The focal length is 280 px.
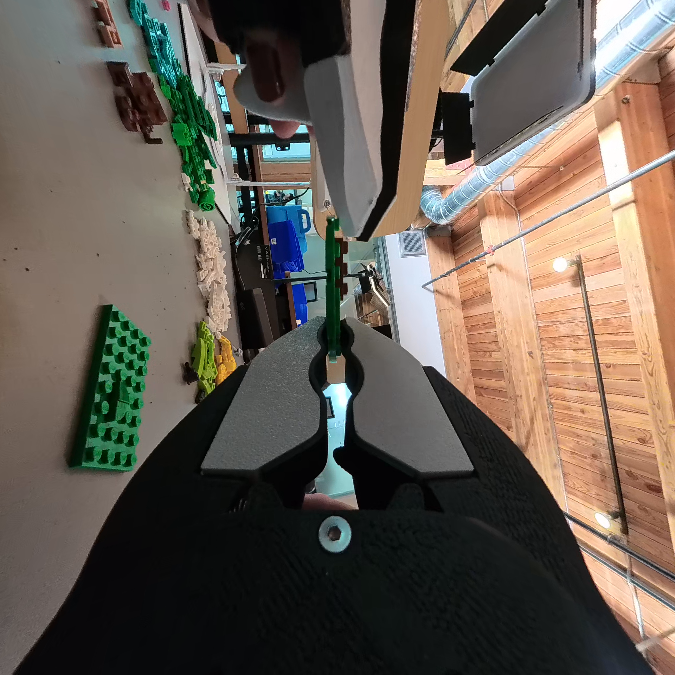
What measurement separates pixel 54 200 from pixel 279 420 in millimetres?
112

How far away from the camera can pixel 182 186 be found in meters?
0.251

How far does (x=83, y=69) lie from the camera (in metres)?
0.126

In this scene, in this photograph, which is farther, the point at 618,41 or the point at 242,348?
the point at 618,41

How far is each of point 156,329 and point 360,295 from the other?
165.50 inches

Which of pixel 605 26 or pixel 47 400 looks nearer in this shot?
pixel 47 400

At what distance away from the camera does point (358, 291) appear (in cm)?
419.3

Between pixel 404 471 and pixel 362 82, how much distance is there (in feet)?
0.360

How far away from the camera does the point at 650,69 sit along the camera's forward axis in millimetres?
1877

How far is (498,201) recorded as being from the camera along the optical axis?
3034 millimetres

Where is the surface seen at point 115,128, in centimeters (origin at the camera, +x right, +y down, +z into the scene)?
(-11.6, -10.8, 14.7)

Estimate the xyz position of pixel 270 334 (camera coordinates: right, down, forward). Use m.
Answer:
(-0.115, -0.005, 0.490)

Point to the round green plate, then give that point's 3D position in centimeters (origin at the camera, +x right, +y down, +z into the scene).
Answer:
[332, 284], at (-0.2, -1.9, 10.4)

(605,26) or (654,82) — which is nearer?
(605,26)

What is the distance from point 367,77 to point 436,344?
172.25 inches

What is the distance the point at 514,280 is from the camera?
9.894 feet

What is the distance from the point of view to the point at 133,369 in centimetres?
12.8

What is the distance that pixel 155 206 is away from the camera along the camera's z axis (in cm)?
18.6
